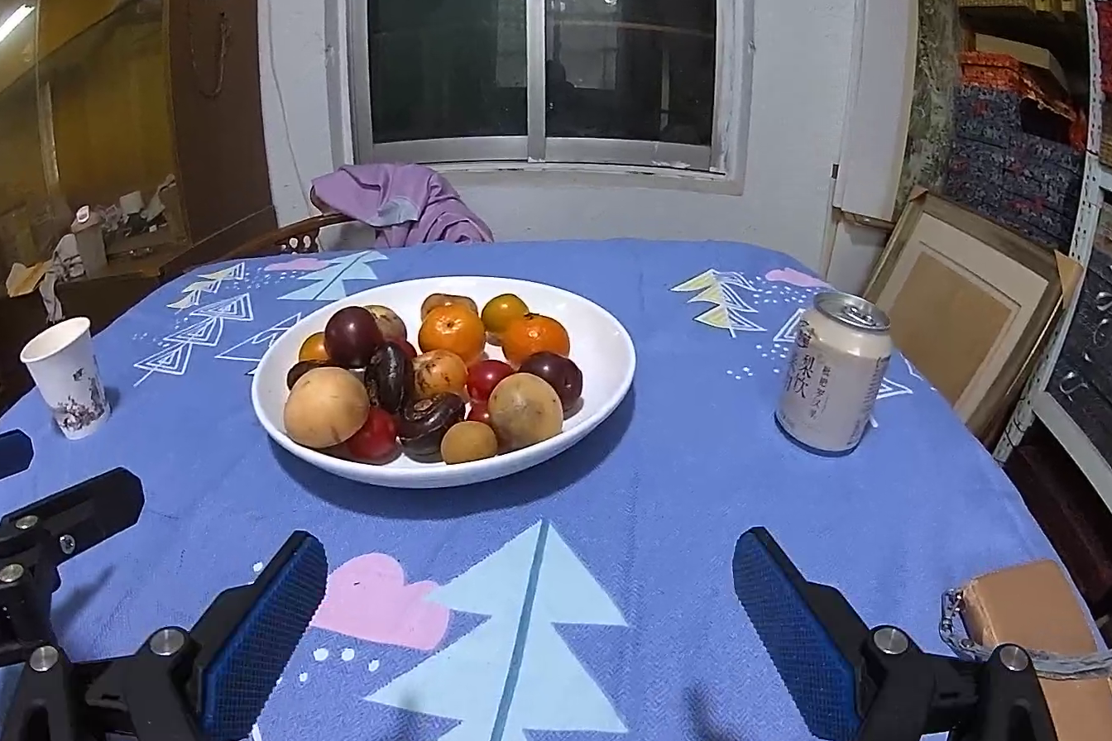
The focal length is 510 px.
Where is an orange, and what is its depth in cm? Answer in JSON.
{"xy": [452, 329], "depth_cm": 34.1}
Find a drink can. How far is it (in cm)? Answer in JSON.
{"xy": [843, 344], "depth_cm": 25.6}
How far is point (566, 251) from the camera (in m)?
0.58
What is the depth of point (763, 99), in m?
1.13
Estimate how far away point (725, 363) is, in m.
0.39
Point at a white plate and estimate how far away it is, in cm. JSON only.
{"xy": [600, 344], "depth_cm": 36.5}
